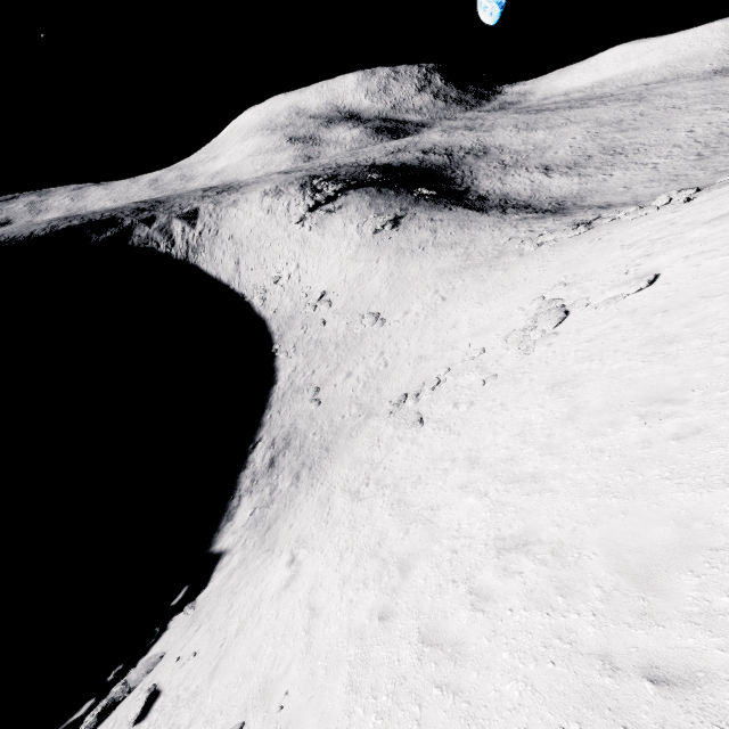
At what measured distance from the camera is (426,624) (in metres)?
6.78

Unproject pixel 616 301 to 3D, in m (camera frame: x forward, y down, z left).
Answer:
(13.25, -2.30, -9.17)

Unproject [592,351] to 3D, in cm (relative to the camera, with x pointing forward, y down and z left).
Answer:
(1145, -41, -718)

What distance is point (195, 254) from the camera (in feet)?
182

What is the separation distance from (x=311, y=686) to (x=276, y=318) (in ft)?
137

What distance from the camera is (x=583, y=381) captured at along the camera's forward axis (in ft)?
34.4

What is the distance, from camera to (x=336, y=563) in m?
11.8

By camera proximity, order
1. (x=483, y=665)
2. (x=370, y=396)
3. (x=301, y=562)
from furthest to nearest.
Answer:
(x=370, y=396) > (x=301, y=562) > (x=483, y=665)

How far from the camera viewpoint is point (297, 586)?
12.0 metres

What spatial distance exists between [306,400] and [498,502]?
23.0 metres

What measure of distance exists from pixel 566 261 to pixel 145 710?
27441 mm

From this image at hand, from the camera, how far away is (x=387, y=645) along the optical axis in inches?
277

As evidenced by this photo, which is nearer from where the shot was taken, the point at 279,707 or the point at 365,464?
the point at 279,707

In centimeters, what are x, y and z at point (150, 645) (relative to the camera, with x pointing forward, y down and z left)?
(1324, 1020, 776)

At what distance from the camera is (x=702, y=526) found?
478 cm

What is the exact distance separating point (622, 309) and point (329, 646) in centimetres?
1337

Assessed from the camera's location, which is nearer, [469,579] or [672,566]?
[672,566]

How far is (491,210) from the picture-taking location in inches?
1845

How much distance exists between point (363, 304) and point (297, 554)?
2935 centimetres

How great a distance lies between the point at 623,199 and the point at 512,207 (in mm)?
12274

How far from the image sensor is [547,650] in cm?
479

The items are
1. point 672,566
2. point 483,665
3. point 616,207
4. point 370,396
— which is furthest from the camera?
point 616,207
